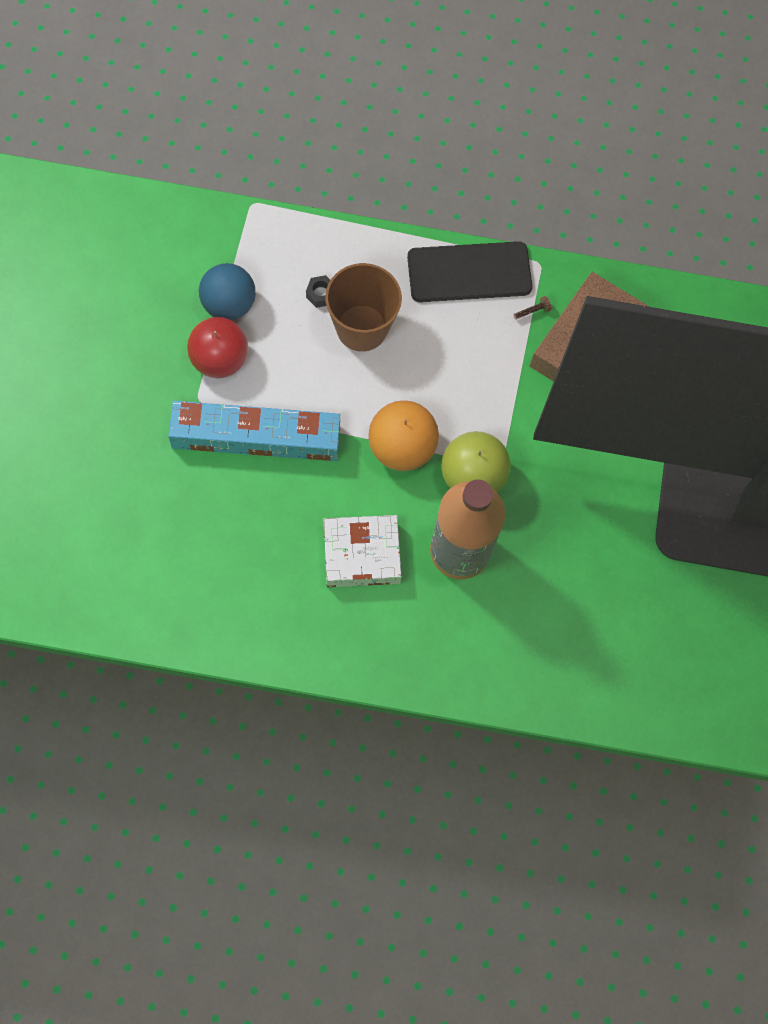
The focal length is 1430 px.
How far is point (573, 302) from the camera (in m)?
1.69
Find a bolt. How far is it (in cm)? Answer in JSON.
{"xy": [537, 307], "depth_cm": 171.4}
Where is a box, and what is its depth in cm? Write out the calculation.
Pixel: (254, 430)
Opposite edges: (170, 424), (338, 437)
Span in pixels = sqrt((338 - 170)^2 + (437 - 424)^2) = 169 px
Actual span: about 19.1 cm
Depth = focal length * actual span / span in pixels = 1430 * 19.1 / 169 = 161.6 cm
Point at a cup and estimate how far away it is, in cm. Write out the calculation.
Pixel: (363, 305)
Opposite edges: (341, 341), (379, 267)
Span in pixels = sqrt((379 - 341)^2 + (341 - 267)^2) = 83 px
Actual span: about 9.6 cm
Depth = focal length * actual span / span in pixels = 1430 * 9.6 / 83 = 165.4 cm
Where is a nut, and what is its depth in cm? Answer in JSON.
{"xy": [313, 286], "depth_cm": 171.1}
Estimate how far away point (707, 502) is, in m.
1.65
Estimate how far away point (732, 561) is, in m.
1.63
